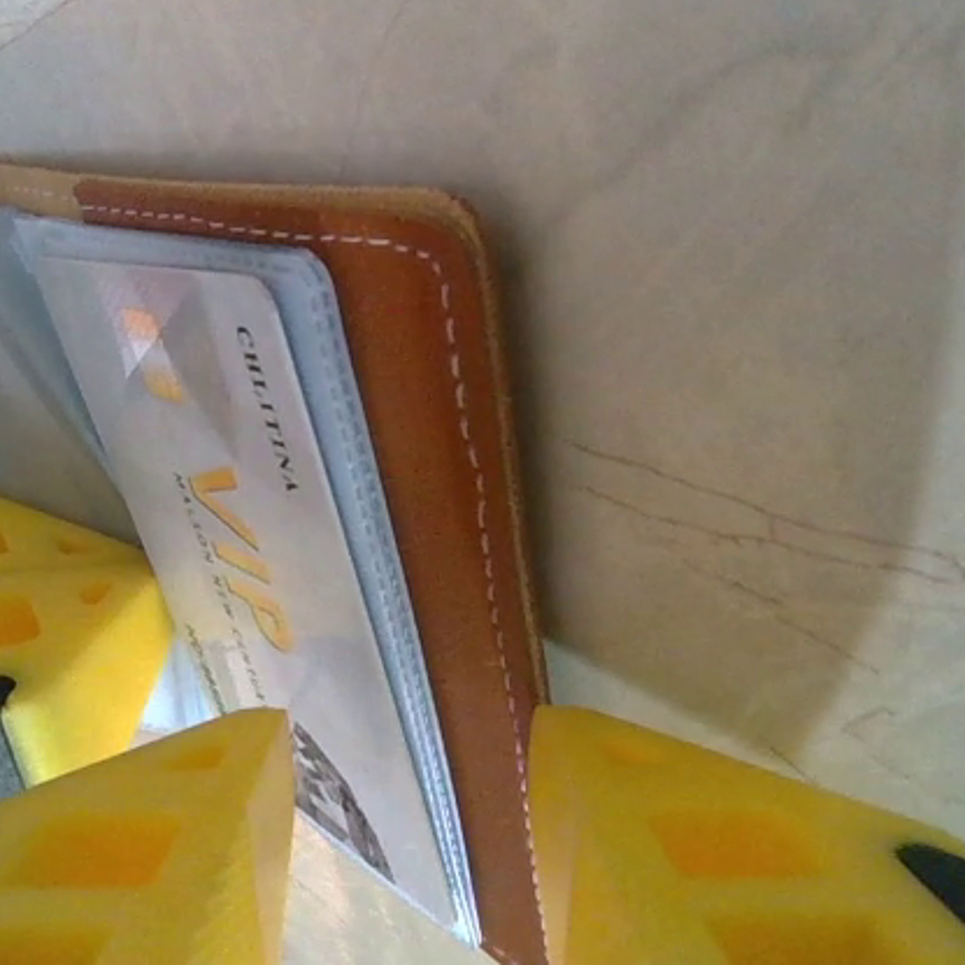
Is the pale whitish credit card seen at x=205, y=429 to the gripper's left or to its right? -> Left
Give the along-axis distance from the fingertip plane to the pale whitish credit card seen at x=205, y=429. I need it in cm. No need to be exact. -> 2 cm
